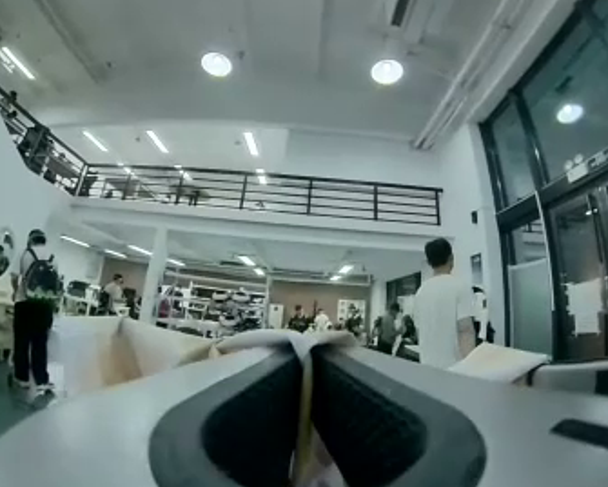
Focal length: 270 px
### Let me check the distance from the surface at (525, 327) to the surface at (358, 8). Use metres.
Estimated: 4.97 m.

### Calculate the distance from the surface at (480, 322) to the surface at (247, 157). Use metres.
Around 5.87 m, point to point.

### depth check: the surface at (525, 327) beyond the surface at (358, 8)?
no

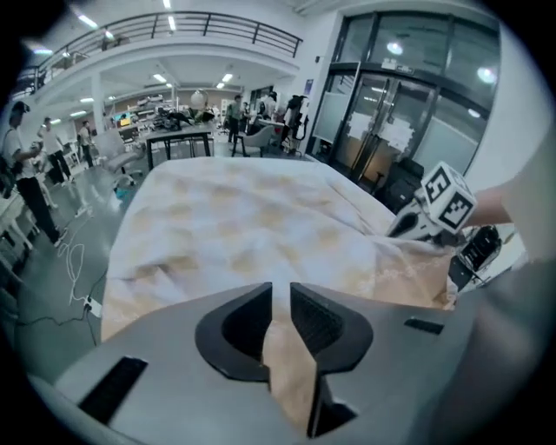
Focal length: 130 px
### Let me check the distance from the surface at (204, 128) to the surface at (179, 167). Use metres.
Estimated: 1.07 m.

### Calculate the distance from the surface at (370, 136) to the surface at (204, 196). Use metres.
Around 2.88 m, point to point.

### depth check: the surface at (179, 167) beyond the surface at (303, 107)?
no

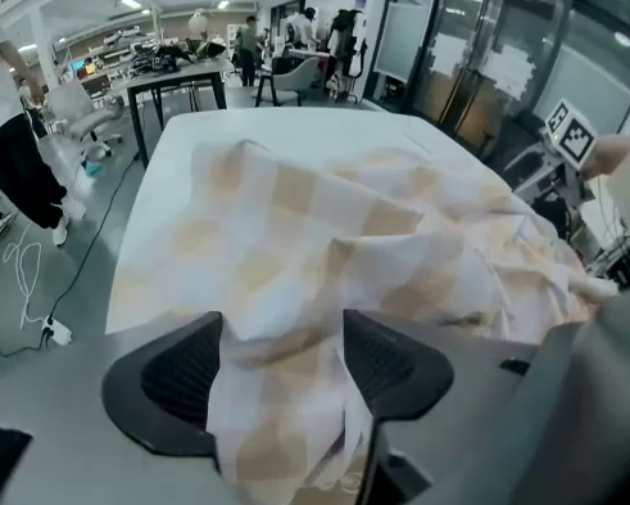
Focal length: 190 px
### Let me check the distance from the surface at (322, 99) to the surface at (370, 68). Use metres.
Estimated: 0.97 m.

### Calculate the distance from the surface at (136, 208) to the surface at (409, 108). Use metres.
Around 3.31 m, point to point.

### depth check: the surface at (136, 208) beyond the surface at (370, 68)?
no

